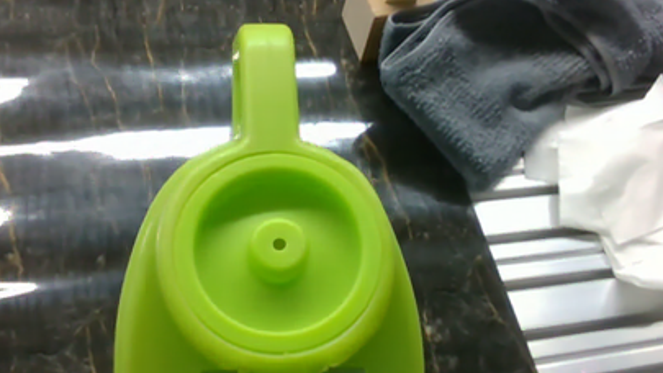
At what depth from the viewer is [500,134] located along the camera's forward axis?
24.65 inches

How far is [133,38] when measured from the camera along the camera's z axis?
643mm

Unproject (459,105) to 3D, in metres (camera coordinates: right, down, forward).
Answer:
(0.105, -0.067, 0.615)

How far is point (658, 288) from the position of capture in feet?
1.943

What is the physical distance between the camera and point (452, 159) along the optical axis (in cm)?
61.8

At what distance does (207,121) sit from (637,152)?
36.6cm

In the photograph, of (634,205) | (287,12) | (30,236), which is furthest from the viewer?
(287,12)

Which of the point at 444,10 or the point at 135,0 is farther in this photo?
the point at 135,0

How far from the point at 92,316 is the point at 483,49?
0.387 metres

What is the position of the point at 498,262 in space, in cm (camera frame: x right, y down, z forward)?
(13.2, 6.0, 59.6)

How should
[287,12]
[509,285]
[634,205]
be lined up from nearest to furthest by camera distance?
[509,285], [634,205], [287,12]

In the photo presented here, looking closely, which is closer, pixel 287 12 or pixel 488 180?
pixel 488 180

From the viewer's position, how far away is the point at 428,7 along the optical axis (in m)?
0.633

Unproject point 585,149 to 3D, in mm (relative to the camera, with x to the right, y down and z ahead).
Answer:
(219, -32, 652)

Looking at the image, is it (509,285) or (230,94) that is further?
(230,94)

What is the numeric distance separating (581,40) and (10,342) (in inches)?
20.49

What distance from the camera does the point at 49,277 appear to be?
0.518 meters

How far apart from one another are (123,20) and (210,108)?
12.2 centimetres

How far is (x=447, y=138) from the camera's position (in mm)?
602

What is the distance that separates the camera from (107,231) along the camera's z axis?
1.787 ft

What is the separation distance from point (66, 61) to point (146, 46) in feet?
0.227

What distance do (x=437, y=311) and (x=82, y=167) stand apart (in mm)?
294

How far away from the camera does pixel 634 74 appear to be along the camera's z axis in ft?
2.232
